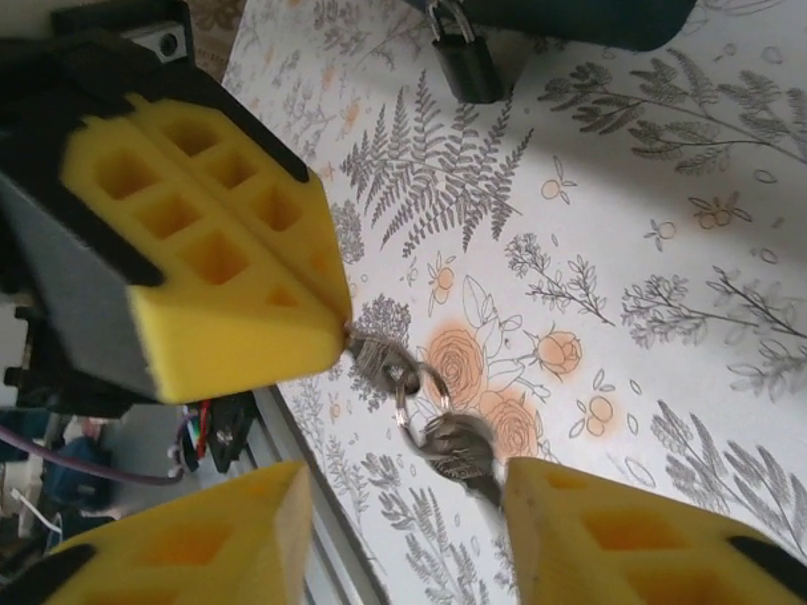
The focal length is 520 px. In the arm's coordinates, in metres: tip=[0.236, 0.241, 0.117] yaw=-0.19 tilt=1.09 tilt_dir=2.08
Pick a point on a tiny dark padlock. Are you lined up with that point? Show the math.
Tiny dark padlock: pixel (467, 63)
Going straight down, the gripper lands at: (675, 463)
Error right in the image ~ -0.048 m
Error up in the image ~ 0.165 m
Image right, in the arm's axes = (cos(yaw), sin(yaw)) = (cos(-0.19), sin(-0.19)) = (0.982, -0.189)
Image up, in the arm's axes = (-sin(yaw), cos(yaw)) = (0.189, 0.982)
Move = error right * image right + error up * image up = -0.048 * (0.982, -0.189) + 0.165 * (0.189, 0.982) = (-0.016, 0.171) m
New position = tip + move = (0.236, 0.241) + (-0.016, 0.171) = (0.220, 0.412) m
Length of the move = sqrt((-0.016)**2 + 0.171**2) = 0.172 m
Lined up (within 0.02 m)? 0.172 >= 0.02, so no
